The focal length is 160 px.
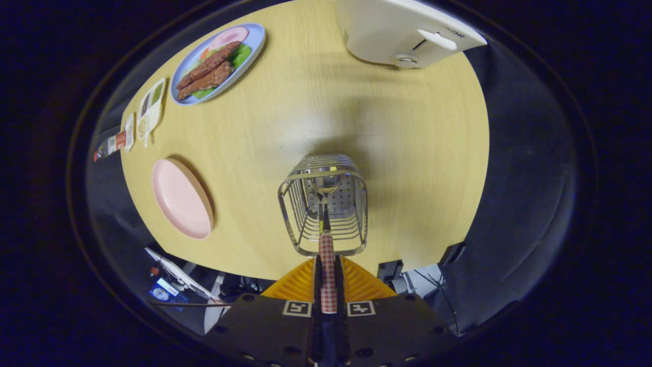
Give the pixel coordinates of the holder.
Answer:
(323,203)

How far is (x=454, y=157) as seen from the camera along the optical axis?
0.203 m

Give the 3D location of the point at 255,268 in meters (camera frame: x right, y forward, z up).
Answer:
(-0.189, 0.329, -0.236)

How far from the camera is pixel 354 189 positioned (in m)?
0.216

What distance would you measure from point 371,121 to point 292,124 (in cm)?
10.5

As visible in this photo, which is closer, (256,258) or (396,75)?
(396,75)

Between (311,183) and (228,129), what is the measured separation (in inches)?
6.50

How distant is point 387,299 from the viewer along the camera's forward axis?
61 millimetres

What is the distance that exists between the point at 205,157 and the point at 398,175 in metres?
0.319

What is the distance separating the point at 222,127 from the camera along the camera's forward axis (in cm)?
20.1

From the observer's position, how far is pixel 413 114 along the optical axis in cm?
18.4

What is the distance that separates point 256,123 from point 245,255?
0.320 metres

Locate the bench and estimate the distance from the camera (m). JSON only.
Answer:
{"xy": [397, 153], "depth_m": 0.209}

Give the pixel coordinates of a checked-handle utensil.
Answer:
(326, 265)

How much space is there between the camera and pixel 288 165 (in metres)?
0.229

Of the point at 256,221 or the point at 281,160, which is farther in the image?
the point at 256,221

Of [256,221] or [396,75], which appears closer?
[396,75]

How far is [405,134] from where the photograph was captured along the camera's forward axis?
0.646ft

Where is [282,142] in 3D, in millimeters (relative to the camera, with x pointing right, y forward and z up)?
(-66, 213, 70)

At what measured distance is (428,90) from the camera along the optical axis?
16.4 cm
